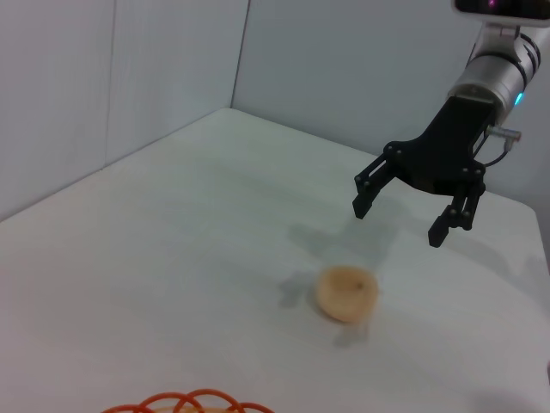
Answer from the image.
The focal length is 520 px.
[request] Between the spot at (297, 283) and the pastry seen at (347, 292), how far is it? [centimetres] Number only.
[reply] 5.5
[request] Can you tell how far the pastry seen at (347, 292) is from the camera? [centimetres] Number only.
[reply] 54.8
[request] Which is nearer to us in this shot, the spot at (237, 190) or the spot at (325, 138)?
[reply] spot at (237, 190)
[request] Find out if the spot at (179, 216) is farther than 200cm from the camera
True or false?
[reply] False.
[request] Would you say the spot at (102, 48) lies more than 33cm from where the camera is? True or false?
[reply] True.
